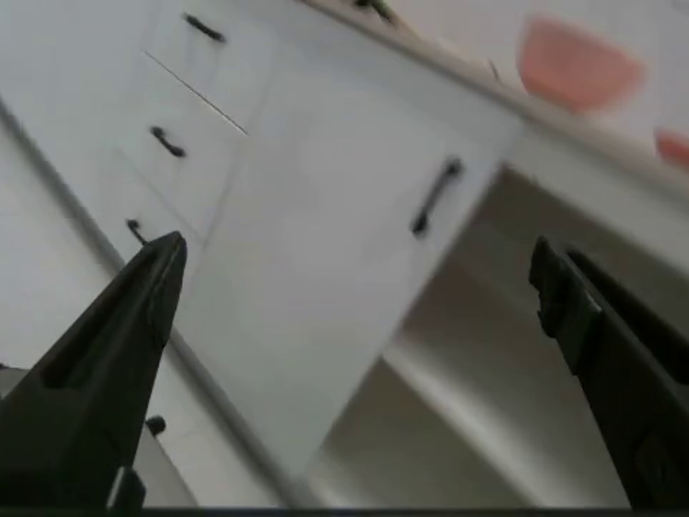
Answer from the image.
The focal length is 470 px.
Okay, the surface at column 0, row 98 versus the surface at column 69, row 160: which one's closer to the camera?
[A] the surface at column 0, row 98
[B] the surface at column 69, row 160
B

Okay, the surface at column 79, row 361 versus the surface at column 22, row 62: which one's closer to the camera?
[A] the surface at column 22, row 62
[B] the surface at column 79, row 361
B

Okay, the surface at column 76, row 52 versus the surface at column 504, row 158: which one's closer to the camera?
[A] the surface at column 76, row 52
[B] the surface at column 504, row 158
B

i need the depth for the surface at column 294, row 214
[A] 2.20m
[B] 1.29m
[C] 0.75m
[D] 3.77m
C

How far from the surface at column 0, row 98 is the surface at column 79, row 361?
[A] 1.38m
[B] 2.03m
B

